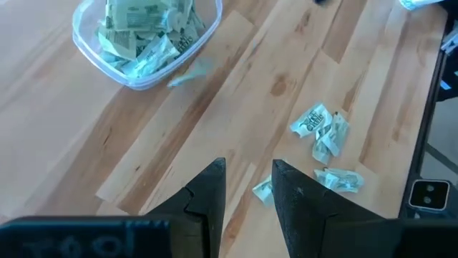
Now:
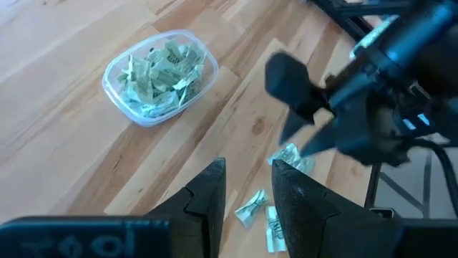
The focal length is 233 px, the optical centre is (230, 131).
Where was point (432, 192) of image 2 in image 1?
out of view
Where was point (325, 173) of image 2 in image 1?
[363, 136]
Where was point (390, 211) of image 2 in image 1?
[444, 184]
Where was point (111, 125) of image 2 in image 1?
[97, 90]
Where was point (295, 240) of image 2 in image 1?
on the gripper
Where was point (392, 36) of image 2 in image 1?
moved
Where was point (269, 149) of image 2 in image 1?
[293, 113]
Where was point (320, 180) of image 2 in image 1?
[356, 149]
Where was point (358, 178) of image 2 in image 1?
[402, 144]
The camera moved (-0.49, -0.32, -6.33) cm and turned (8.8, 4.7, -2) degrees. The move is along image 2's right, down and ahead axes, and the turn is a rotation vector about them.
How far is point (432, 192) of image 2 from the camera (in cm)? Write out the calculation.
Match in image 1: out of view, so can't triangulate
Depth by eye ≈ 181.1 cm
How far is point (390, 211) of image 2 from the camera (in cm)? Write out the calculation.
Match in image 1: (444, 184)
Lens distortion: small
Without the rotation = (444, 184) rotated by (-8.8, -4.7, 2) degrees = (418, 225)
Shift in x = 418 - 390 = 28 px
Pixels from centre = 418 - 230 = 188 px
Depth = (focal length · move right - pixels from centre · move ahead) / shift = (233 · (-0.49) - 188 · (-6.33)) / 28 = (-114.17 - (-1190.04)) / 28 = 1075.87 / 28 = 38.4 cm
